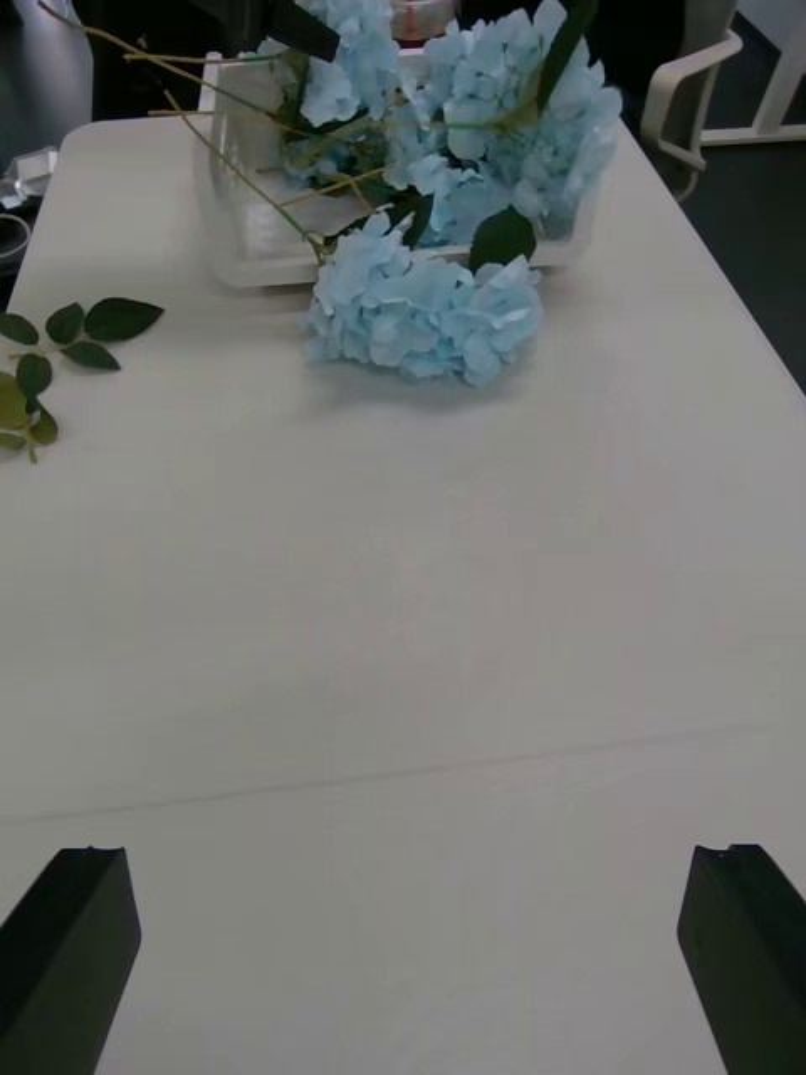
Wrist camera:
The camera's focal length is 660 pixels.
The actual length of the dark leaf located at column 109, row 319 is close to 6.4 cm.
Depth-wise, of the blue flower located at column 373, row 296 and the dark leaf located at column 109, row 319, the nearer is the blue flower.
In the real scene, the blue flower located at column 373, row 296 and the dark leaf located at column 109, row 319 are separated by 27.3 cm, point to point.
